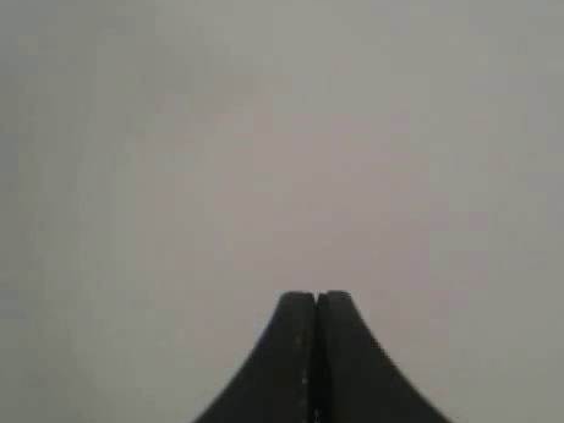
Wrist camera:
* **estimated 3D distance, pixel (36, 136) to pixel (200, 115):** 9 cm
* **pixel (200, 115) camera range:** 34 cm
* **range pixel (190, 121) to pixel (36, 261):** 14 cm
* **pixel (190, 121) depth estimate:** 34 cm
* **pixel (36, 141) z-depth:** 35 cm
